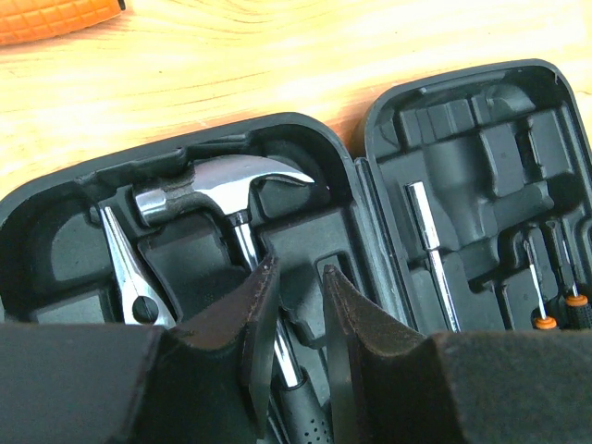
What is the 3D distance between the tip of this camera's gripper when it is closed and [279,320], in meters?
0.026

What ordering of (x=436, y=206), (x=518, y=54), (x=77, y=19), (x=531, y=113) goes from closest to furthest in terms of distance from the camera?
(x=77, y=19), (x=436, y=206), (x=531, y=113), (x=518, y=54)

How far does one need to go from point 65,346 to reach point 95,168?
0.386 feet

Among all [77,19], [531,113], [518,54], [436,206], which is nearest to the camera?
[77,19]

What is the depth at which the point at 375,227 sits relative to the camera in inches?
6.60

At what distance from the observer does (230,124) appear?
0.149 metres

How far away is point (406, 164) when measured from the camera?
192mm

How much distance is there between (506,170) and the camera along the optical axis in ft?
0.667

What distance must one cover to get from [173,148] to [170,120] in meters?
0.034

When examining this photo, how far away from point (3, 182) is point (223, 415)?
5.73 inches

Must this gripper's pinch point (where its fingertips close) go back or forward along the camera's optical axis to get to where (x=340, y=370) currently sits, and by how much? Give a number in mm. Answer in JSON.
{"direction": "back", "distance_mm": 71}

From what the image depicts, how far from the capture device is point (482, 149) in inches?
8.04

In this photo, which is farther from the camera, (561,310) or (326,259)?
(561,310)

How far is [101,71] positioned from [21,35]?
0.093 ft

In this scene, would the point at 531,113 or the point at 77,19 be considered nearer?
the point at 77,19

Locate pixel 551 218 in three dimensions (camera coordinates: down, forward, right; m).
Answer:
(-0.004, 0.217, 0.152)

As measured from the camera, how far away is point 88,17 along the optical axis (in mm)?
143

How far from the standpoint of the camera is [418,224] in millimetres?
189

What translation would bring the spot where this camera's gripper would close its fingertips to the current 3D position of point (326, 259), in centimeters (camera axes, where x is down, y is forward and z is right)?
(-0.3, 1.5, 1.2)

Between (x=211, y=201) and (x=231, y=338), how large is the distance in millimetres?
91

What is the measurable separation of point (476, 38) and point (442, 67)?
36 mm

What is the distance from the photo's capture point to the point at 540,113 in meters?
0.213

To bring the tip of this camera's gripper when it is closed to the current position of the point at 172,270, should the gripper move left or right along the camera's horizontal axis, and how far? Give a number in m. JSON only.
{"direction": "left", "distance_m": 0.051}

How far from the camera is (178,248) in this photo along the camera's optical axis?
14.6 centimetres

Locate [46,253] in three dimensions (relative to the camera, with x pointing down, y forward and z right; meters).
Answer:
(0.012, 0.147, -0.105)

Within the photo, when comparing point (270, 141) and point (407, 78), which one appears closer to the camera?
point (270, 141)

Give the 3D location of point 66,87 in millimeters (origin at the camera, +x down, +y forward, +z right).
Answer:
(-59, 153, -101)
